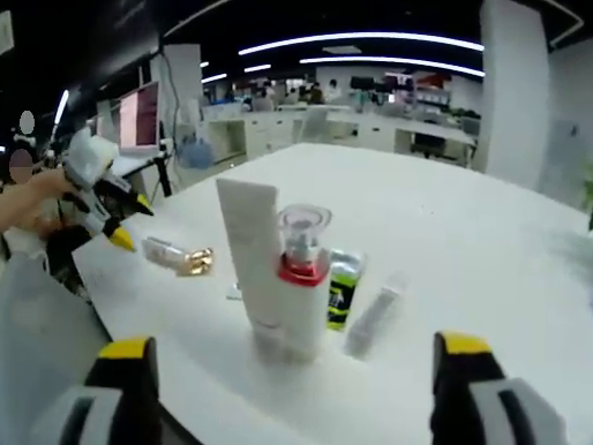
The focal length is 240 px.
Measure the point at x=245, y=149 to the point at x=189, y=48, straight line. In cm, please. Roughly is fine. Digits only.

259

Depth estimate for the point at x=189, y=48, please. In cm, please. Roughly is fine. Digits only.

357

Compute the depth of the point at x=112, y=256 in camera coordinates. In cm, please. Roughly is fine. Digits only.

42

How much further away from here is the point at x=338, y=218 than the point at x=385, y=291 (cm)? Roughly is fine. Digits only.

23

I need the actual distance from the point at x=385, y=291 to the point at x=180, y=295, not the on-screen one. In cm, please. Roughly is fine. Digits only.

29

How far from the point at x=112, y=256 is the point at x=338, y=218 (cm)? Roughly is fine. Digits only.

51

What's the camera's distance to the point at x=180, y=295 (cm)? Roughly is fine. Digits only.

32

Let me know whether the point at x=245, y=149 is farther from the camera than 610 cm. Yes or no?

no

